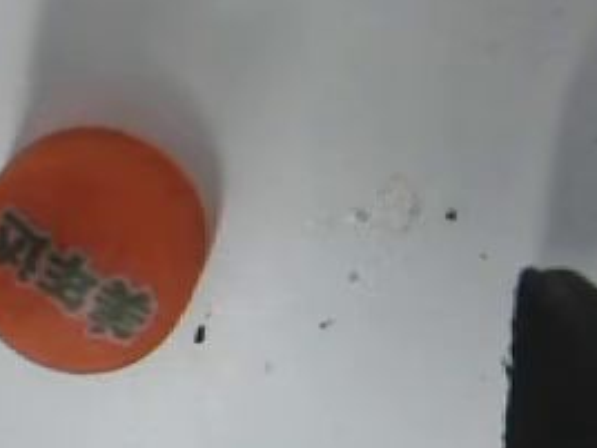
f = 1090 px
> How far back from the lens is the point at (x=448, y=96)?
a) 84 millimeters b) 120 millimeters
b
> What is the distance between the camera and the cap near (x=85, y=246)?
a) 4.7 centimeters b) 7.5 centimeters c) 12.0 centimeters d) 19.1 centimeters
c
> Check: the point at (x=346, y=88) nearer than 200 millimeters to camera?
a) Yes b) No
a
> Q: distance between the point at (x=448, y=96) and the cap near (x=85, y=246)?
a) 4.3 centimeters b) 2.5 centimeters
a
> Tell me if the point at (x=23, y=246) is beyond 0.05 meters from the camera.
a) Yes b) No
a
